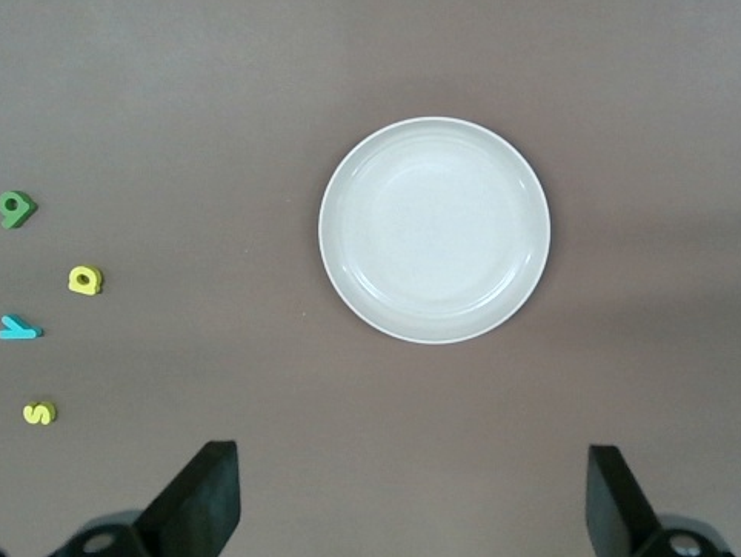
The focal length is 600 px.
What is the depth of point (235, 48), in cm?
50.0
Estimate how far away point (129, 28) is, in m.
0.496
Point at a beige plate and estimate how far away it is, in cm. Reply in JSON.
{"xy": [434, 228], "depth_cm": 52.9}
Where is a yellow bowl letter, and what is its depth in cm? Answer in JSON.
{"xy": [85, 279], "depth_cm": 54.1}
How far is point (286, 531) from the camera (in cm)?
59.8
